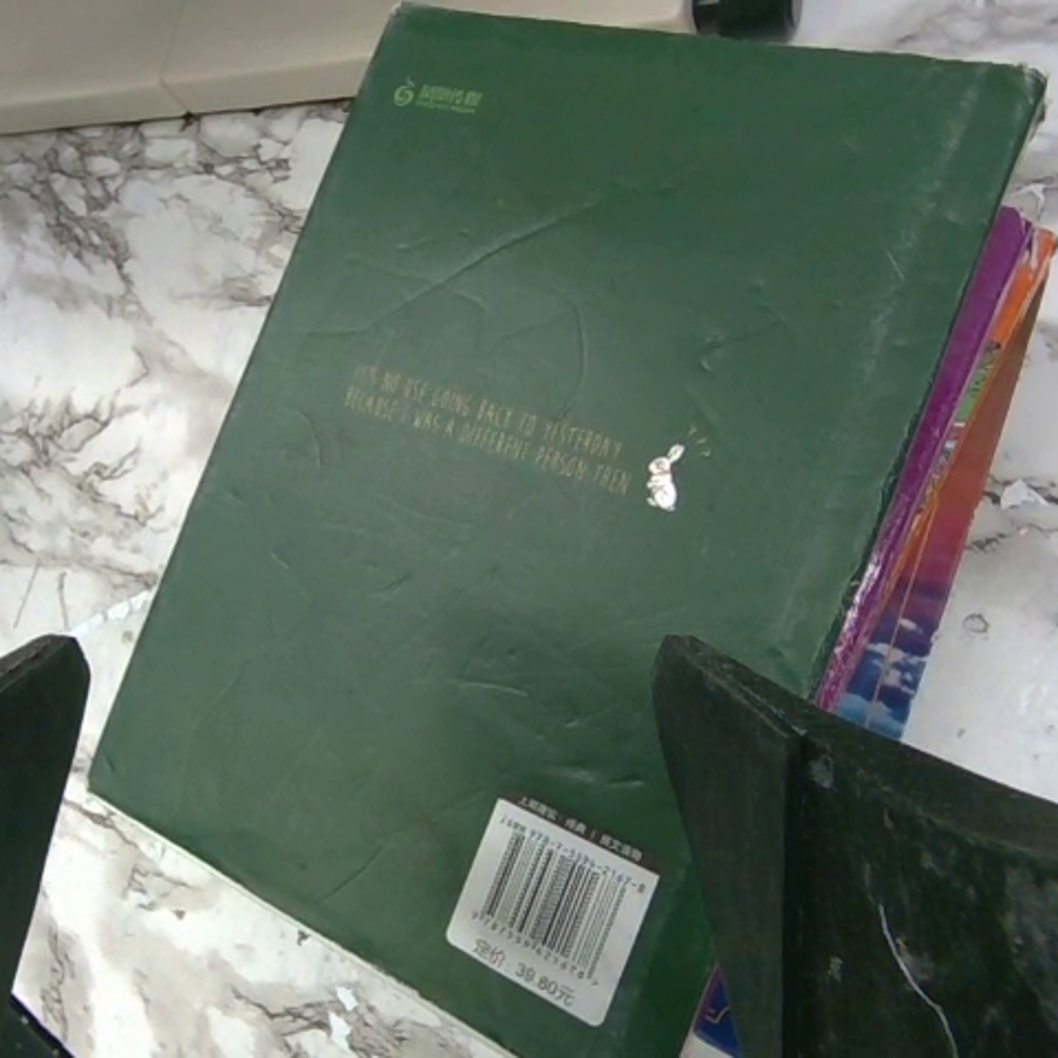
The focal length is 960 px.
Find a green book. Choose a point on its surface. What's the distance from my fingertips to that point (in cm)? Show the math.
Where the fingertips would meet: pixel (361, 654), depth ≈ 14.9 cm
Green book: pixel (583, 391), depth ≈ 20.6 cm
Ahead = object depth - fingertip depth = 20.6 - 14.9 = 5.7 cm
Right of the fingertips ≈ 4.5 cm
Down from the fingertips ≈ -4.9 cm
Straight-line distance = √(ahead² + right² + down²) = √(5.7² + 4.5² + (-4.9)²) = 8.8 cm
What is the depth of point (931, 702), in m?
0.26
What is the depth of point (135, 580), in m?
0.40
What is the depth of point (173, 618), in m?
0.24
